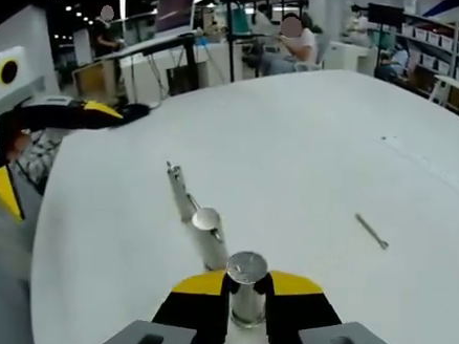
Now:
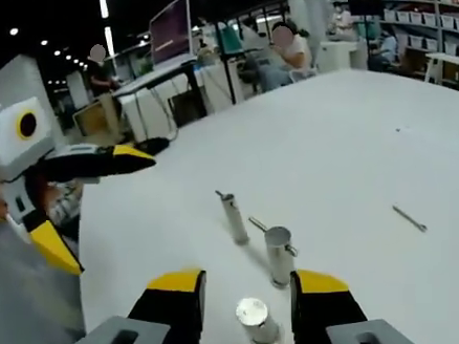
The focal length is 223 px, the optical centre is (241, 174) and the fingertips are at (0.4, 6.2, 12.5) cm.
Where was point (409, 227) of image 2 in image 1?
[369, 241]
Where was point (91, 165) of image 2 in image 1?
[62, 117]
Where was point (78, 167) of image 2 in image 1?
[50, 117]
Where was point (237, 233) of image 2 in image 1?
[182, 210]
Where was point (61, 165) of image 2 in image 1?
[35, 113]
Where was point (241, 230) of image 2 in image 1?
[186, 207]
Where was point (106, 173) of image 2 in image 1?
[75, 127]
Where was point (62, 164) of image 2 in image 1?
[36, 113]
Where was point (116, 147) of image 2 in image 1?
[90, 102]
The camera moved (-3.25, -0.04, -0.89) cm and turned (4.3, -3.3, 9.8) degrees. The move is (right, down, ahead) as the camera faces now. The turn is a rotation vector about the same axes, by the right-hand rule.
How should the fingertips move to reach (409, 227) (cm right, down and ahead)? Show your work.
Same point in image 1: (369, 241)
Lens distortion: too large to triangulate
Estimated depth ≈ 18.8 cm
Right of the camera ≈ 18.4 cm
Down from the camera ≈ 5.8 cm
Offset = (right, down, depth) − fingertips = (18.4, 5.8, 18.8) − (0.4, 6.2, 12.5) = (18.0, -0.4, 6.3) cm
Between the fingers? no
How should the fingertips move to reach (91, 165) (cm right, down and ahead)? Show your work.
Same point in image 1: (62, 117)
Lens distortion: too large to triangulate
Estimated depth ≈ 19.7 cm
Right of the camera ≈ -15.8 cm
Down from the camera ≈ -1.0 cm
Offset = (right, down, depth) − fingertips = (-15.8, -1.0, 19.7) − (0.4, 6.2, 12.5) = (-16.2, -7.2, 7.2) cm
Between the fingers? no
